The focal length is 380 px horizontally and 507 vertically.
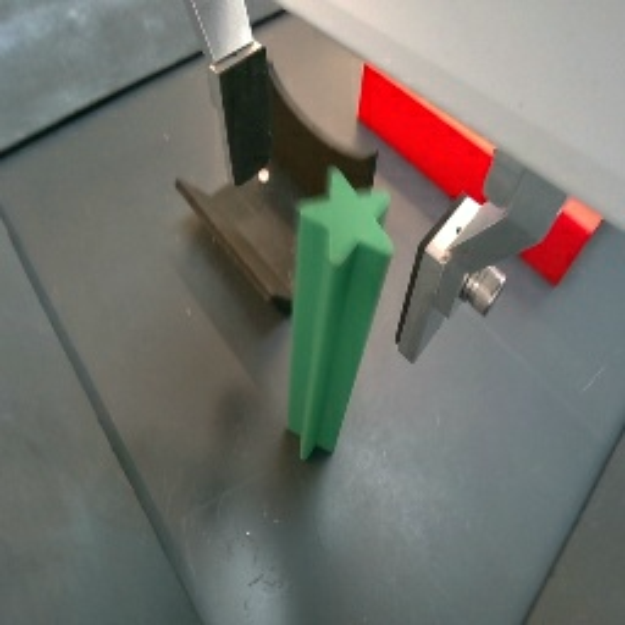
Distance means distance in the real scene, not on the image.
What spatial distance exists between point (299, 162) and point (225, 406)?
173 mm

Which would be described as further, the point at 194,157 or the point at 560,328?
the point at 194,157

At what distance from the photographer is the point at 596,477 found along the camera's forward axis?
250 mm

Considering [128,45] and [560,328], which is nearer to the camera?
[560,328]

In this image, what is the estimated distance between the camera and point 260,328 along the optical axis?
0.965 ft

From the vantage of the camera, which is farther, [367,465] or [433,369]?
[433,369]

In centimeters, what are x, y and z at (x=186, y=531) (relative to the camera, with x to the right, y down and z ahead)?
(-7.2, 10.0, 23.1)

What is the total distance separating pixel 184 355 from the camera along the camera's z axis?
0.28 meters

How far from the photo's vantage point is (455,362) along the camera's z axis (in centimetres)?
28.6

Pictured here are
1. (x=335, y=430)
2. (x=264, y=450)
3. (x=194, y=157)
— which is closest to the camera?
(x=335, y=430)

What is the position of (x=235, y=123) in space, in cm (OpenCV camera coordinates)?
(-2.8, -5.7, 15.4)

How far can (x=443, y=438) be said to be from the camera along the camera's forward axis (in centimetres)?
26.0

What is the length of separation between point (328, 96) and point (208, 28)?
0.31 metres

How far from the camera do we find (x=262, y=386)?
0.27m

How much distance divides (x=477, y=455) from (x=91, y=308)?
29.7 centimetres

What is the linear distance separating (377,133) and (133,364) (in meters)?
0.29

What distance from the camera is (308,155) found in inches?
12.79

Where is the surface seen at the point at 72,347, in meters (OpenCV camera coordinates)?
(-0.175, 0.020, 0.283)

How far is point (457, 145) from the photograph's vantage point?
13.09 inches

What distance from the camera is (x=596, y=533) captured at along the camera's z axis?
0.722ft

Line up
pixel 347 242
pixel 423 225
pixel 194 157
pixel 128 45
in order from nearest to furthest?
pixel 347 242, pixel 423 225, pixel 194 157, pixel 128 45

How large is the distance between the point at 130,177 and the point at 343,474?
286 millimetres

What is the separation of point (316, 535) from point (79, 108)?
1.302 ft
